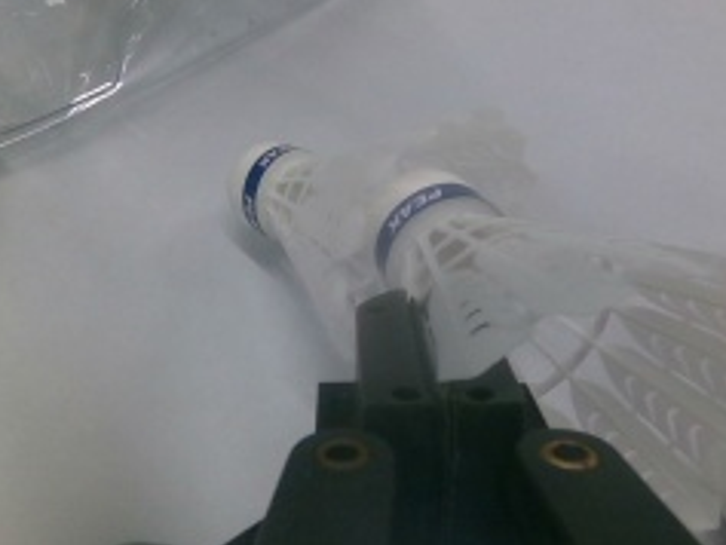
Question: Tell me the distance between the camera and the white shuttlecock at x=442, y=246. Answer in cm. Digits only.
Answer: 12.0

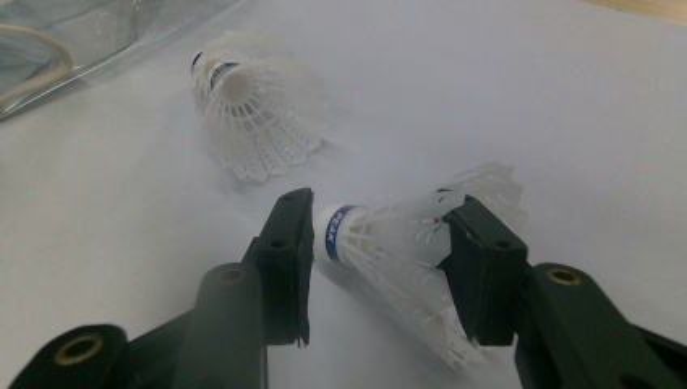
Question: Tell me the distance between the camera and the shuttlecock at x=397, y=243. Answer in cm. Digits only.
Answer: 10.7

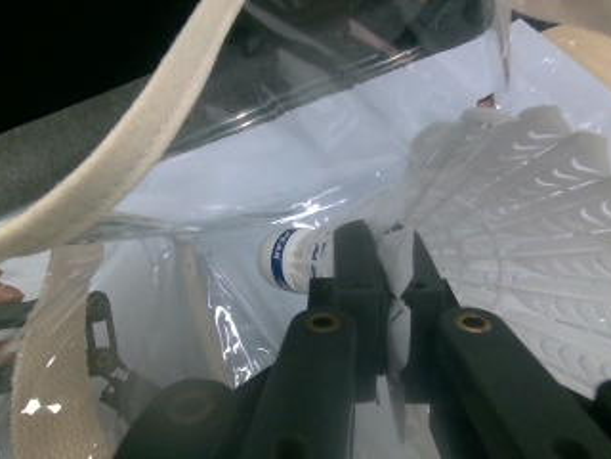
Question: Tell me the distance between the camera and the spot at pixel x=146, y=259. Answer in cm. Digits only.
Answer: 28.3

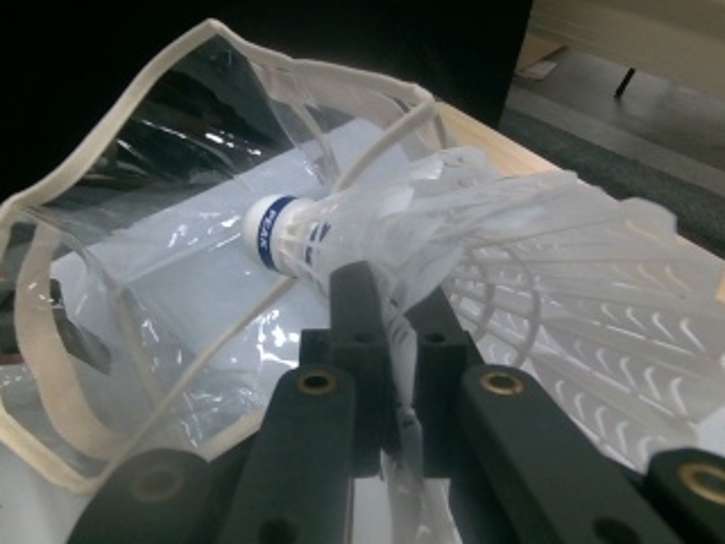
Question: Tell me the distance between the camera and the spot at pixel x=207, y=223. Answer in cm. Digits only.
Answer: 44.8

